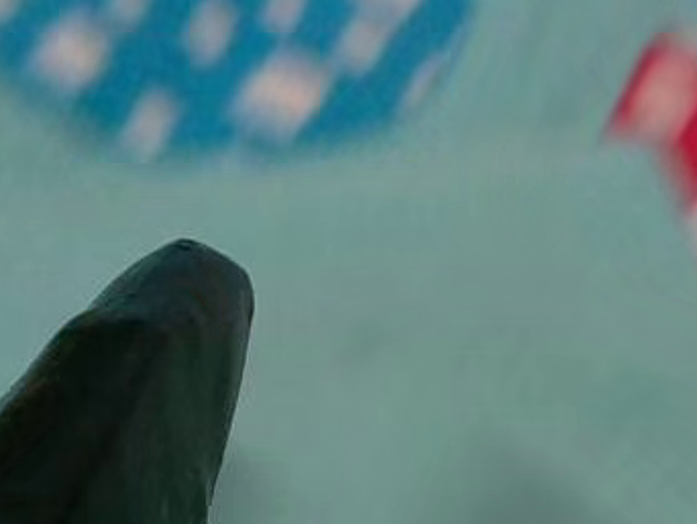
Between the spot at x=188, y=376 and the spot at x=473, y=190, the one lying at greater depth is the spot at x=473, y=190.
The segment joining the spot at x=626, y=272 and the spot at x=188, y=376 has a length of 13.9 cm.
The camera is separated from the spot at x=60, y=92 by 17.8 cm.
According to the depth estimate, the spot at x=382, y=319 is 16.9 cm from the camera.
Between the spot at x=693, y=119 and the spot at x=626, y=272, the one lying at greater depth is the spot at x=693, y=119.
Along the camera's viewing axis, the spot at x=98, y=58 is 18.5 cm out.
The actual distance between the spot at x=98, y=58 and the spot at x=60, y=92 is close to 1.3 cm.
